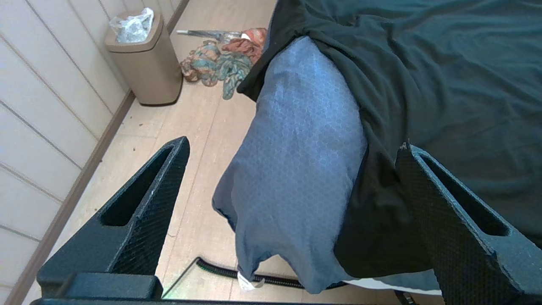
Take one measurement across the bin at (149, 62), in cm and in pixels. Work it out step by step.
Real span ~ 21.4 cm
Opposite edges: (122, 72), (174, 54)
Span in the image = sqrt((174 - 122)**2 + (72 - 54)**2) = 55 px
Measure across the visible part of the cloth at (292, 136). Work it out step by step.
Real span ~ 33.0 cm
Opposite edges: (280, 255), (303, 38)
Span in the image = sqrt((303 - 280)**2 + (255 - 38)**2) = 218 px
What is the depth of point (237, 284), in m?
0.783
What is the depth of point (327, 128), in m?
0.331
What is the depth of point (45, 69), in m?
0.797
